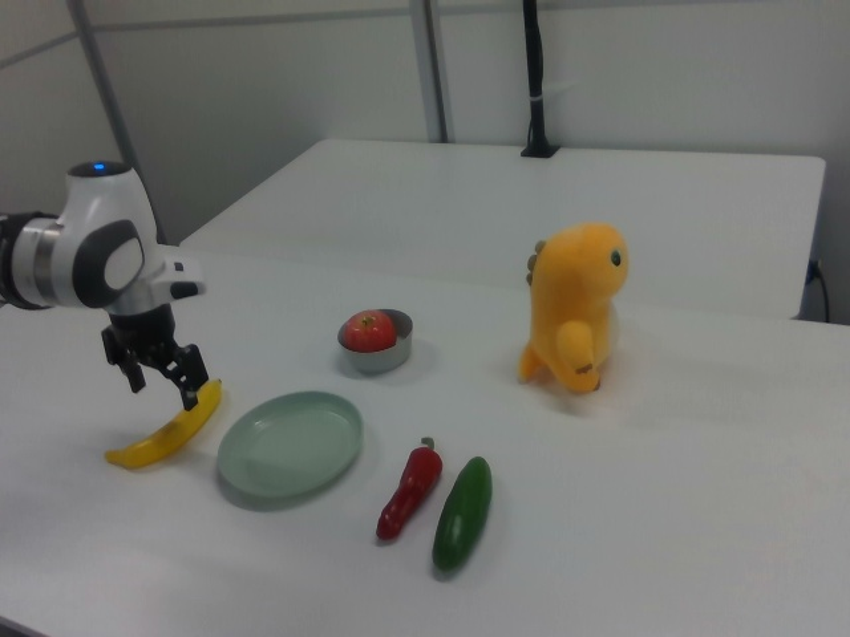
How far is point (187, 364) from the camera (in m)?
1.042
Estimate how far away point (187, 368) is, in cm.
104.3
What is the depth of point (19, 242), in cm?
86.2
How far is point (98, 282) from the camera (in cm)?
86.6
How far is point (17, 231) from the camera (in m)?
0.869
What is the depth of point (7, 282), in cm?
86.8
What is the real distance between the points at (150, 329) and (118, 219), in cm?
16.8
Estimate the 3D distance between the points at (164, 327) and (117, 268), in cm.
16.1
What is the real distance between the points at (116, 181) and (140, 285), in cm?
13.5
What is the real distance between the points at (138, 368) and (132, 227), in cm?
27.9
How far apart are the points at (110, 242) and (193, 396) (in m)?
0.286
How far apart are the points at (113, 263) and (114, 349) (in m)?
0.257
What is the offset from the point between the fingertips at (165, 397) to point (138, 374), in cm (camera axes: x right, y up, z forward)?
-3.9, 3.1, 0.5
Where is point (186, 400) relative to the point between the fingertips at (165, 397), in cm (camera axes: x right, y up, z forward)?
4.0, 0.0, -3.5
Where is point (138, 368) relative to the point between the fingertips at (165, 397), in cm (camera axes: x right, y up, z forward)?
-3.8, 4.1, 0.2
